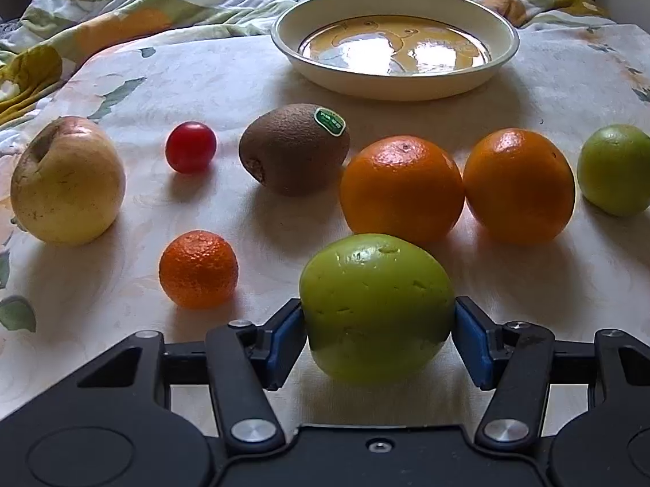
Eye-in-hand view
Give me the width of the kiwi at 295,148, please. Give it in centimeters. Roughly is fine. 6 centimeters
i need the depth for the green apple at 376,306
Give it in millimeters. 120 millimeters
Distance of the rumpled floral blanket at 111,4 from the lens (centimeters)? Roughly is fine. 78 centimeters
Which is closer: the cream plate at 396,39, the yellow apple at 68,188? The yellow apple
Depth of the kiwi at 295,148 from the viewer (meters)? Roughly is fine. 0.20 meters
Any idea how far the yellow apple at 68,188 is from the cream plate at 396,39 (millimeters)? 286 millimeters
